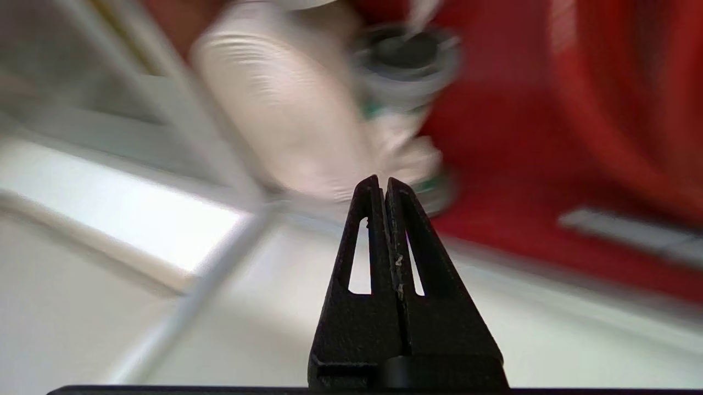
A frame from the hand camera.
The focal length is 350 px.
depth from camera for the point at (603, 254)
0.445 m

Looking at this photo, what's the depth of the point at (249, 205)?
0.582 m

So how far away from us is the point at (565, 190) in this picture?
0.470 m

Distance of the point at (685, 35) from the lens?
0.178 m

Compute the depth of the point at (656, 180) in camera coordinates.
0.265 m

Any idea how far the point at (656, 180) is from the point at (230, 182)?
0.482 m

If you stretched a string from the point at (685, 35) straight to the point at (249, 205), how long would it be?
0.534 m

